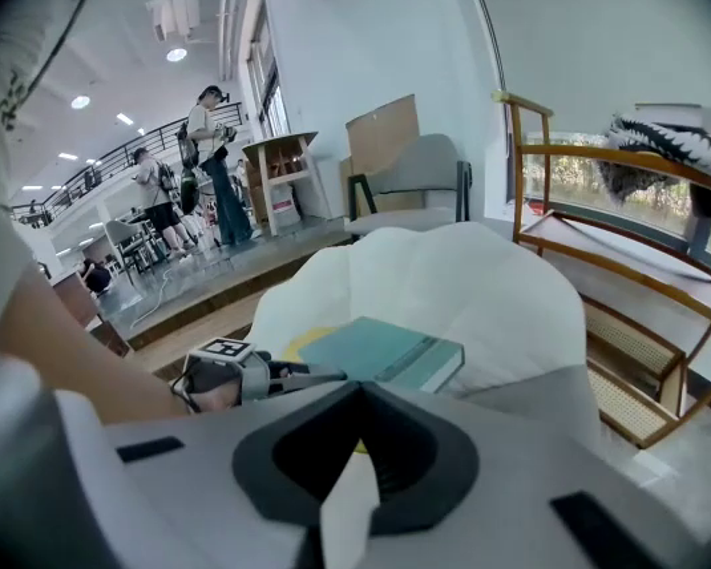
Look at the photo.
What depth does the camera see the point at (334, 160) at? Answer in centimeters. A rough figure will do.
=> It's 163 centimeters away.
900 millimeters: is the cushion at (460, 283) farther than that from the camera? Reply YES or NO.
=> NO.
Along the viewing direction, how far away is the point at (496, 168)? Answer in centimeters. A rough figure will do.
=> It's about 70 centimeters away.
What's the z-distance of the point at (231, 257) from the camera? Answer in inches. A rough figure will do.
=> 55 inches, roughly.
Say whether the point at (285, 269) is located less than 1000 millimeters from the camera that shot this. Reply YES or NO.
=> NO.
